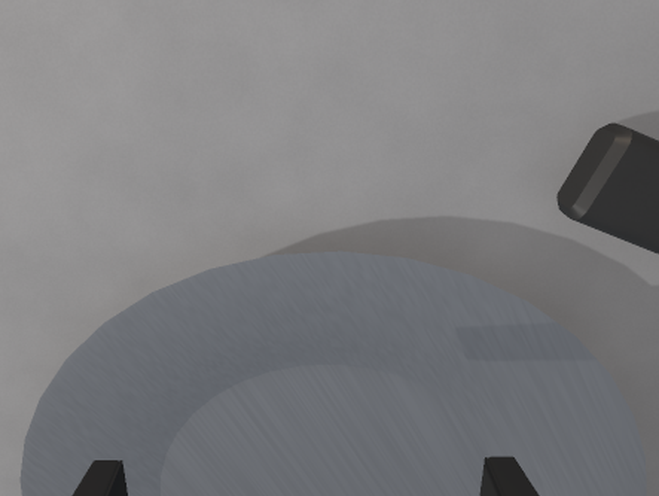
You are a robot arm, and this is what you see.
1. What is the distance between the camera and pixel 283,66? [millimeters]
~156 millimeters.
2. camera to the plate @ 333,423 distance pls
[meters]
~0.209 meters.
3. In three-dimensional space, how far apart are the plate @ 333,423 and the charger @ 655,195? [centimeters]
~13.6 centimeters.
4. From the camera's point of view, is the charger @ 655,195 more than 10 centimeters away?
Yep.
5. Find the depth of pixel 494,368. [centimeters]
~19.1 centimeters.
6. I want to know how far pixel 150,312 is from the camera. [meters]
~0.173 meters.
